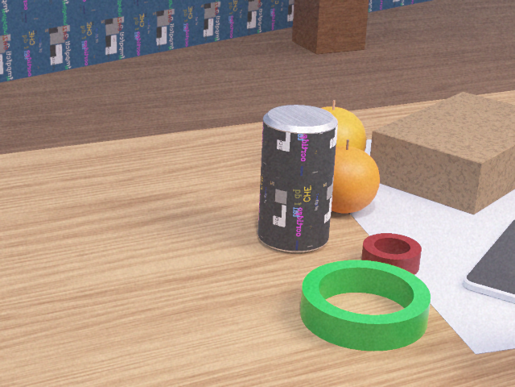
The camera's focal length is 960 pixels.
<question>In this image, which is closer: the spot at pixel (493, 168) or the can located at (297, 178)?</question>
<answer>The can located at (297, 178).</answer>
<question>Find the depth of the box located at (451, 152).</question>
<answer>About 962 millimeters.</answer>
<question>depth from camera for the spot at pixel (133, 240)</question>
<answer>About 883 millimeters.</answer>
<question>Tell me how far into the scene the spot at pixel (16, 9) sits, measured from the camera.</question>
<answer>About 3342 millimeters.</answer>
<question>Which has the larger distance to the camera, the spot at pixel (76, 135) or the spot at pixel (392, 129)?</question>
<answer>The spot at pixel (76, 135).</answer>
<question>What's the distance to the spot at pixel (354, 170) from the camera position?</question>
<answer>About 919 millimeters.</answer>
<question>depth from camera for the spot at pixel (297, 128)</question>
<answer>About 822 millimeters.</answer>
